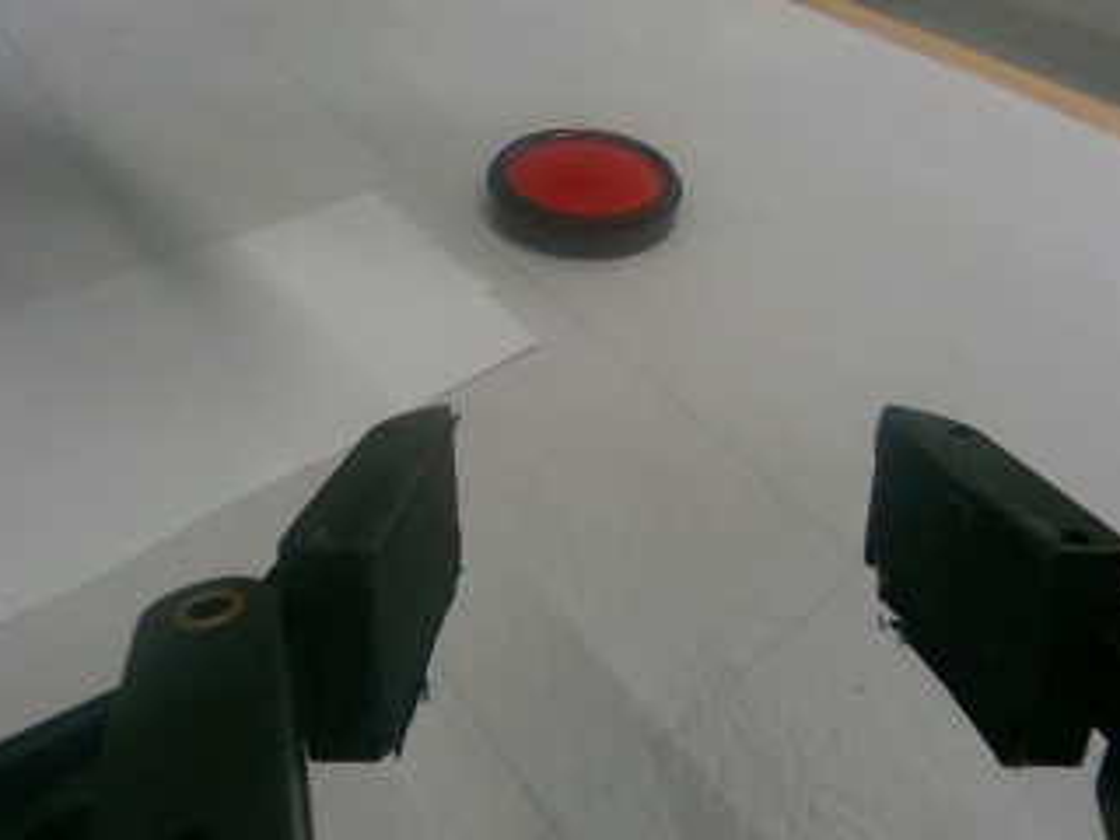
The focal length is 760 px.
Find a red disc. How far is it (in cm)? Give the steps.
Pixel: (579, 176)
Edge pixels: (509, 176), (659, 176)
Size in pixels = 659 - 509 = 150 px
True size ≈ 5.3 cm
Distance = focal length · true size / size in pixels = 760 · 5.3 / 150 = 26.9 cm
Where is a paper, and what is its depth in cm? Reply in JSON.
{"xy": [106, 411], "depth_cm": 19.3}
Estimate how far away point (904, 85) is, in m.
0.376
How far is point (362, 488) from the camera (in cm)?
7.8
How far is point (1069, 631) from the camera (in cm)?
6.7
